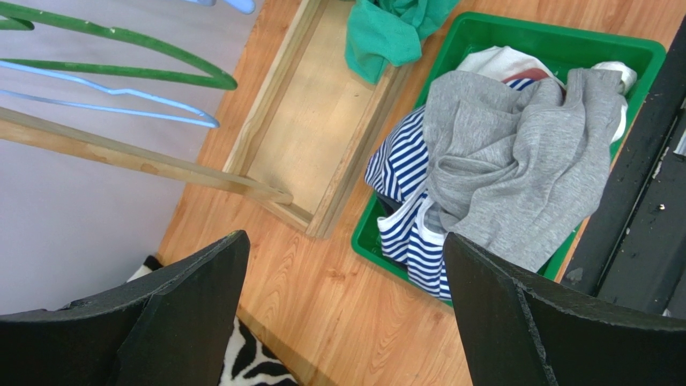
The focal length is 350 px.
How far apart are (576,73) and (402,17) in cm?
23.8

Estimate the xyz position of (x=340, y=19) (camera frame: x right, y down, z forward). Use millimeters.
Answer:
(-14, -329, 643)

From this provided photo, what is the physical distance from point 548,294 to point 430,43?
557 millimetres

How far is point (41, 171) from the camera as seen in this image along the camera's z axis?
0.538m

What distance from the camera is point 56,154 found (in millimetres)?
545

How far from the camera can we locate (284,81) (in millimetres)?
657

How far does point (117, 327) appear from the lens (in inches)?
2.55

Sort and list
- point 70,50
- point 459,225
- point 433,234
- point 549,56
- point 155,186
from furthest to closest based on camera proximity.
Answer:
point 155,186
point 70,50
point 549,56
point 433,234
point 459,225

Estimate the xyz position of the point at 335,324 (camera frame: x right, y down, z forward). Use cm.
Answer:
(-1.9, 20.5, 55.8)

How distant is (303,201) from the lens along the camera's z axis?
0.615 meters

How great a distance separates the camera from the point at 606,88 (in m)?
0.347

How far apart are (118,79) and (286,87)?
0.282m

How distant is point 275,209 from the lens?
22.98 inches

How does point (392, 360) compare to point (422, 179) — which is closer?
point (422, 179)

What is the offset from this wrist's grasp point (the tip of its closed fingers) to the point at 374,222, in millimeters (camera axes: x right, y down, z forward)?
(39, 20, 362)

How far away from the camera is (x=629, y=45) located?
0.391 m

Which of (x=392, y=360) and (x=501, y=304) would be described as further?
(x=392, y=360)

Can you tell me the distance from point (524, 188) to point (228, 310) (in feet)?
0.927

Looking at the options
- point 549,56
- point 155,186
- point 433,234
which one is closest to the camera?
point 433,234

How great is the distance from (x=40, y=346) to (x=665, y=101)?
592 millimetres

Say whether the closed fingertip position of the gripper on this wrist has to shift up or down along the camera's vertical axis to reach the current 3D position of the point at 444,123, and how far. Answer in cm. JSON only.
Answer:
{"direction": "up", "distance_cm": 9.9}

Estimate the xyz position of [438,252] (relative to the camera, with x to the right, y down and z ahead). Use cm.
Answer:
(9.2, 5.7, 35.1)

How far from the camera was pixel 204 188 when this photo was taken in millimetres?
736

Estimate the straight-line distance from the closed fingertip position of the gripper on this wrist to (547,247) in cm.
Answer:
24.9

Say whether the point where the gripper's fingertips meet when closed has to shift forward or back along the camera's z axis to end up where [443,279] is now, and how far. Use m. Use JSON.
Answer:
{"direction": "forward", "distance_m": 0.221}

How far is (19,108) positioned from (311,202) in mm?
443

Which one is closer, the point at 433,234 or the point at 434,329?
the point at 433,234
